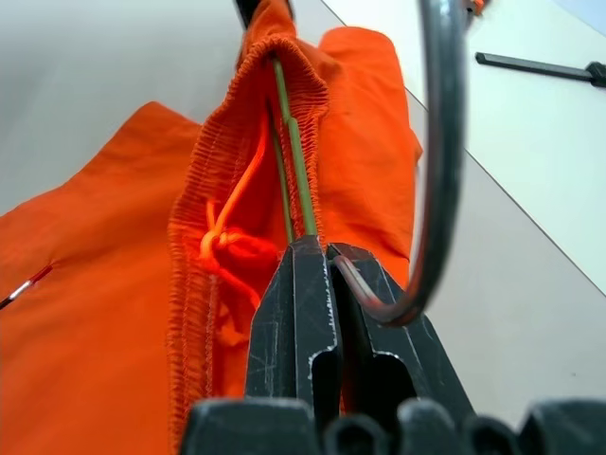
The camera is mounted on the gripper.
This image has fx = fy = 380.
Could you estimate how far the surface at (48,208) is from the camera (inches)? approximately 8.9 inches
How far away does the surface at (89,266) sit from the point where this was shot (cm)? approximately 21.1 centimetres
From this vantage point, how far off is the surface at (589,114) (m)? approximately 0.431 metres
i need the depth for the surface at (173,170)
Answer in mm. approximately 249 millimetres
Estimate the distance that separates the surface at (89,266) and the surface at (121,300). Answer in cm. approximately 2.9 centimetres
